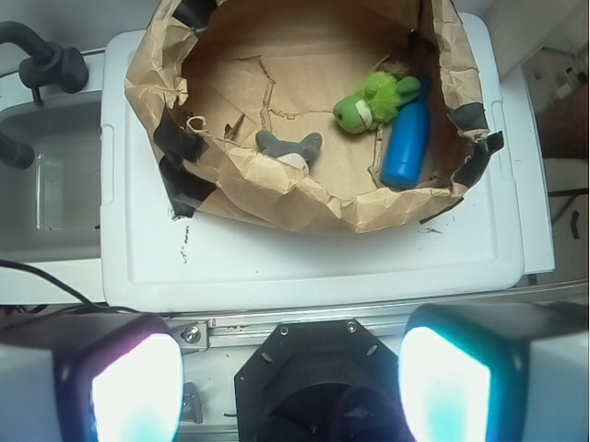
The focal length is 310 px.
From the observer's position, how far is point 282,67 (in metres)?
0.307

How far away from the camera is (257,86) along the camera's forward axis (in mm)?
305

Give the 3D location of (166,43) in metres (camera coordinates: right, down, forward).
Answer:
(-0.079, -0.126, 0.203)

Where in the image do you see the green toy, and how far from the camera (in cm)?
[370,100], 26.9 cm

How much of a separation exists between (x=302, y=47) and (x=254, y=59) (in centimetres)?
5.1

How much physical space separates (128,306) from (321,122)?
0.257 metres

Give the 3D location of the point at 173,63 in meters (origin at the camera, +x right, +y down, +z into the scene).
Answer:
(-0.076, -0.115, 0.211)

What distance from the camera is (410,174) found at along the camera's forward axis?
0.877ft

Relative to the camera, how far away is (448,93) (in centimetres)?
20.1

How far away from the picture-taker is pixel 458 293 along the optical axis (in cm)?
28.1

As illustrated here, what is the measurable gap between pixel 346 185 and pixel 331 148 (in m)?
0.039

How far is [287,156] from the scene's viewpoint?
25.9 cm

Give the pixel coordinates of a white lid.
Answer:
(305, 257)

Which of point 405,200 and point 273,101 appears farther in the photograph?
point 273,101

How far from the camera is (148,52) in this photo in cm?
20.0

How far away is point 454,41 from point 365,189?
13.5cm

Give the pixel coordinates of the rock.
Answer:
[399,65]

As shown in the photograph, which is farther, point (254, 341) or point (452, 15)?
point (254, 341)

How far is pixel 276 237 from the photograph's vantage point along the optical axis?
28.5cm
